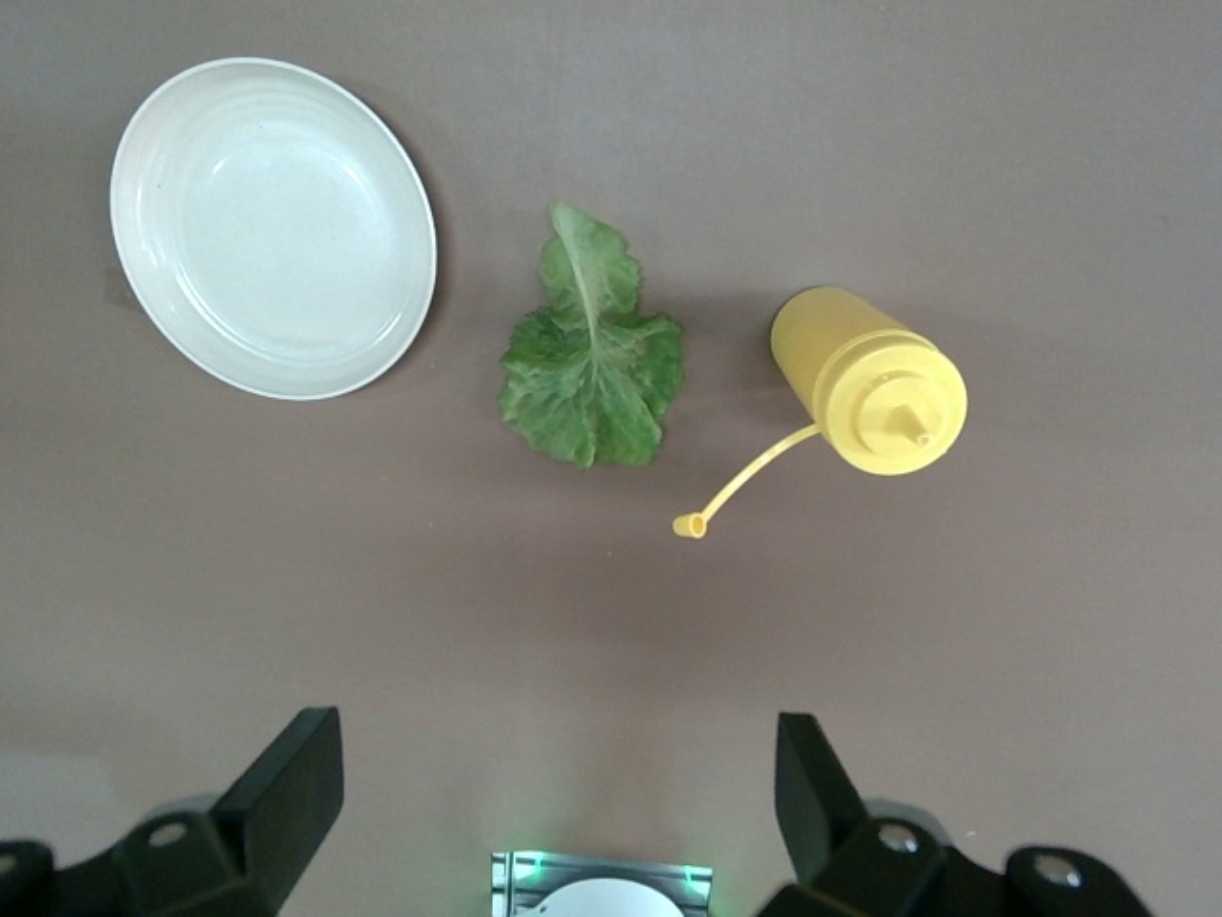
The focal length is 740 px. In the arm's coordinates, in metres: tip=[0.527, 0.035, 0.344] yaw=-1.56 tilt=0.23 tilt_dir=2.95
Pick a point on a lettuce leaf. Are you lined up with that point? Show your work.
Lettuce leaf: at (590, 362)
Spot straight below the gripper: (617, 381)
Gap right in the image ≈ -0.017 m
Gap up in the image ≈ 0.013 m
Image right, in the arm's axes = (cos(yaw), sin(yaw)) = (cos(-1.56), sin(-1.56)) = (0.011, -1.000)
Image up, in the arm's axes = (-sin(yaw), cos(yaw)) = (1.000, 0.011)
Move = gap right × image right + gap up × image up = -0.017 × (0.011, -1.000) + 0.013 × (1.000, 0.011) = (0.013, 0.017) m
New position = tip + move = (0.527, 0.035) + (0.013, 0.017) = (0.540, 0.052) m
Length of the move = √(0.013² + 0.017²) = 0.021 m
Lined up (within 0.02 m)? 0.021 ≥ 0.02, so no
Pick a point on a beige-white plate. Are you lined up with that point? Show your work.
Beige-white plate: at (273, 226)
Spot straight below the gripper: (617, 381)
Gap right in the image ≈ -0.214 m
Gap up in the image ≈ 0.098 m
Image right, in the arm's axes = (cos(yaw), sin(yaw)) = (cos(-1.56), sin(-1.56)) = (0.011, -1.000)
Image up, in the arm's axes = (-sin(yaw), cos(yaw)) = (1.000, 0.011)
Move = gap right × image right + gap up × image up = -0.214 × (0.011, -1.000) + 0.098 × (1.000, 0.011) = (0.096, 0.215) m
New position = tip + move = (0.527, 0.035) + (0.096, 0.215) = (0.623, 0.250) m
Length of the move = √(0.096² + 0.215²) = 0.235 m
Lined up (within 0.02 m)? 0.235 ≥ 0.02, so no
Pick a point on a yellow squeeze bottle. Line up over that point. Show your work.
Yellow squeeze bottle: at (871, 379)
Spot straight below the gripper: (617, 381)
Gap right in the image ≈ 0.115 m
Gap up in the image ≈ 0.037 m
Image right, in the arm's axes = (cos(yaw), sin(yaw)) = (cos(-1.56), sin(-1.56)) = (0.011, -1.000)
Image up, in the arm's axes = (-sin(yaw), cos(yaw)) = (1.000, 0.011)
Move = gap right × image right + gap up × image up = 0.115 × (0.011, -1.000) + 0.037 × (1.000, 0.011) = (0.038, -0.115) m
New position = tip + move = (0.527, 0.035) + (0.038, -0.115) = (0.565, -0.080) m
Length of the move = √(0.038² + (-0.115)²) = 0.121 m
Lined up to begin with (within 0.02 m)? 0.121 ≥ 0.02, so no
